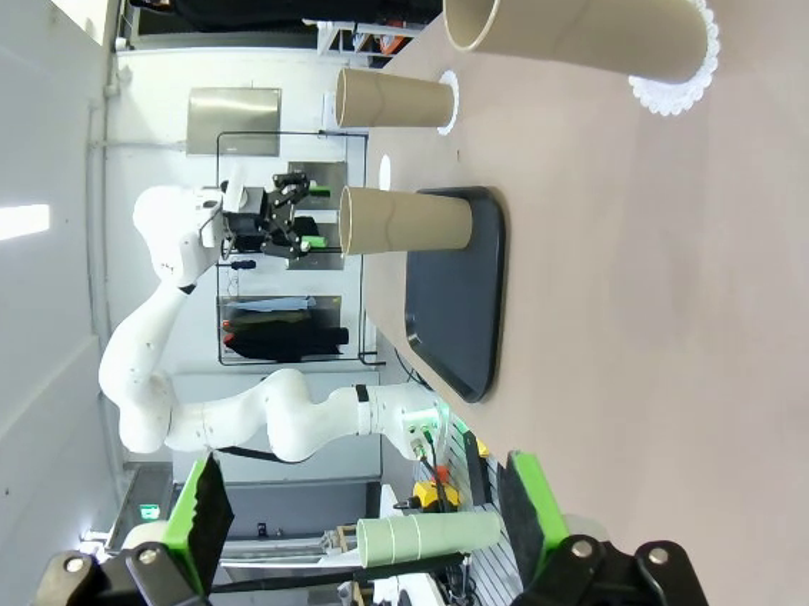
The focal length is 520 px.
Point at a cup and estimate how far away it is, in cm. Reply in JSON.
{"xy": [378, 222], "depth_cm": 59.5}
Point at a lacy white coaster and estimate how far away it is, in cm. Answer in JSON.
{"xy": [663, 97], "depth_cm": 28.9}
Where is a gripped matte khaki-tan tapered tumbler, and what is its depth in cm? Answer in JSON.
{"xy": [598, 16], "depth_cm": 21.7}
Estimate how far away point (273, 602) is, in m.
3.143
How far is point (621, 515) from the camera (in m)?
0.352
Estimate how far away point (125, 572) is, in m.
0.093
